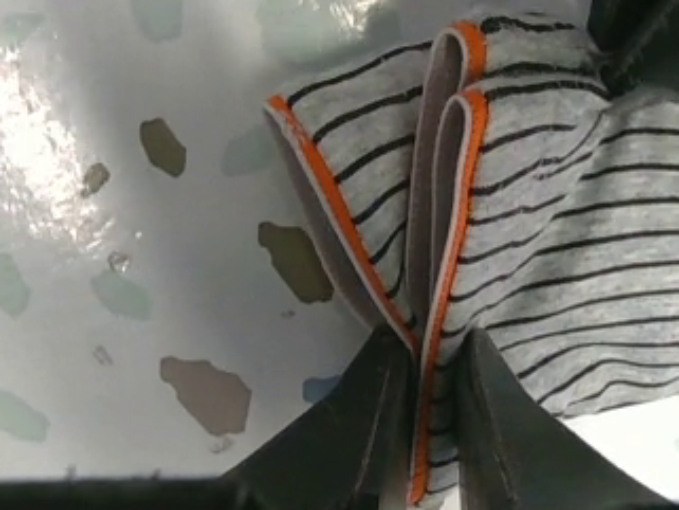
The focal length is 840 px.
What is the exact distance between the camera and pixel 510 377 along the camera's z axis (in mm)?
115

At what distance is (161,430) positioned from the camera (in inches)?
6.32

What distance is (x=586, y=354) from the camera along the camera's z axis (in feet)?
0.535

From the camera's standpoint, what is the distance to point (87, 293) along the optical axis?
149 millimetres

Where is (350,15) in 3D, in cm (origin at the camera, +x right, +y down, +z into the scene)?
(0.2, -4.0, 14.1)

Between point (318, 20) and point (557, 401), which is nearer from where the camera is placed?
point (318, 20)

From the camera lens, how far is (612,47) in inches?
5.63

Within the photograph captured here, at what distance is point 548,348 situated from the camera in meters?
0.160

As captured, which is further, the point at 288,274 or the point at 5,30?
the point at 288,274

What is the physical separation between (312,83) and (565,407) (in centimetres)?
8.3

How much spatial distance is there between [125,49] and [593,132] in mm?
80

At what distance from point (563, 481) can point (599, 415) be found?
108 mm

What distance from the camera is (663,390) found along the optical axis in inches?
6.85

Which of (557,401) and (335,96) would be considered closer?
(335,96)

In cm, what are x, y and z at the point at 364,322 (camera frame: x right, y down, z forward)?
(0.5, 1.2, 15.4)

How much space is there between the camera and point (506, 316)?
6.04 inches

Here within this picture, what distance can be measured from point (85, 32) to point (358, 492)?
0.090 metres

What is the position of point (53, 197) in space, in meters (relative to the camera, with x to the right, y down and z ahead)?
(-0.046, -0.009, 0.143)

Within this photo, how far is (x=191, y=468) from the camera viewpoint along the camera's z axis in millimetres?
164

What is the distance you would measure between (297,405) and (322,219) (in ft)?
0.128
